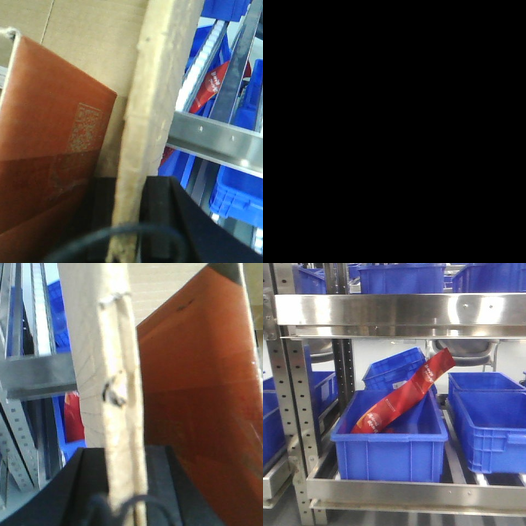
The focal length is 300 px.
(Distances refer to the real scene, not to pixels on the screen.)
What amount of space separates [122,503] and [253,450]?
78 millimetres

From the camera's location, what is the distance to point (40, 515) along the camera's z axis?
0.07 metres

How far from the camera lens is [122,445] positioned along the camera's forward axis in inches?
3.00

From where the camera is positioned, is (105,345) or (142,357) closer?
(105,345)

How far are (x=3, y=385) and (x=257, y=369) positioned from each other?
1.556 feet

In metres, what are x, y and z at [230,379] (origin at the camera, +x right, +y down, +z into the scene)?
(0.044, -0.007, 0.136)

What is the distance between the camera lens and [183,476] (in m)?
0.09

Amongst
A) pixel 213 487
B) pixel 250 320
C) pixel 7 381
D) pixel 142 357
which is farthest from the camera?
pixel 7 381

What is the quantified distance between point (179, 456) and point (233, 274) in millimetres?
119

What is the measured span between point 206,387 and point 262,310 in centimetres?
16.7

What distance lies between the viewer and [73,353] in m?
0.20

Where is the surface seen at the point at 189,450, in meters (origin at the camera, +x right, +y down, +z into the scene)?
(0.035, 0.034, 0.184)

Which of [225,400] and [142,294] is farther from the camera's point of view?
[142,294]

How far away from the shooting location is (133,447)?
3.05 inches

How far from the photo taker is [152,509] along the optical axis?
0.07 m

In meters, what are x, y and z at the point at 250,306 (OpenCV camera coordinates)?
(0.105, -0.078, 0.265)

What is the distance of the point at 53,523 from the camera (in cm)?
6.7

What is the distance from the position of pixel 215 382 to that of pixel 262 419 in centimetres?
3.0

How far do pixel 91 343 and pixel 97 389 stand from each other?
1.9 centimetres

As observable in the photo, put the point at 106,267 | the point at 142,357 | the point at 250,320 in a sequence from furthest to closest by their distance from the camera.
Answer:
the point at 142,357 > the point at 250,320 > the point at 106,267

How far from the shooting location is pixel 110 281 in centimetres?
7.4

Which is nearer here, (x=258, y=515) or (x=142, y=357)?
(x=258, y=515)

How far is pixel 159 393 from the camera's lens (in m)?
0.21
